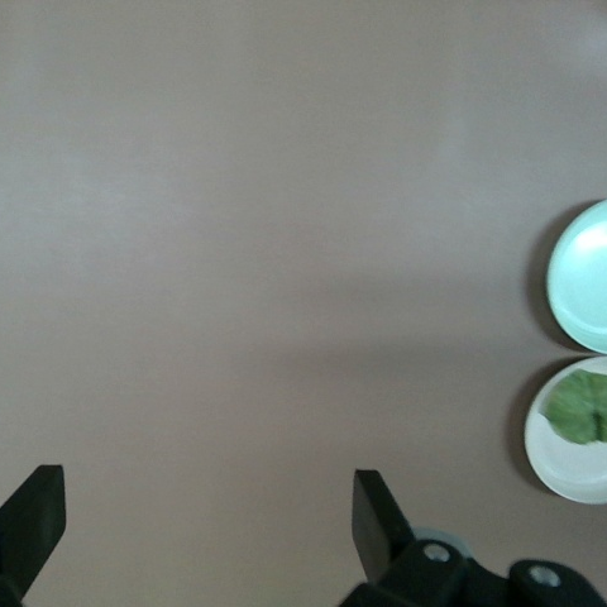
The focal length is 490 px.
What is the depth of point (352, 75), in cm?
58.9
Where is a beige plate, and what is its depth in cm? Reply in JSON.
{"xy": [579, 478], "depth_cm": 65.4}
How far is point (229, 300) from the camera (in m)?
0.618
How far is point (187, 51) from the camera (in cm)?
57.9
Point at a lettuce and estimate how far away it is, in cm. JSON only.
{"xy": [591, 410], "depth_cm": 63.4}
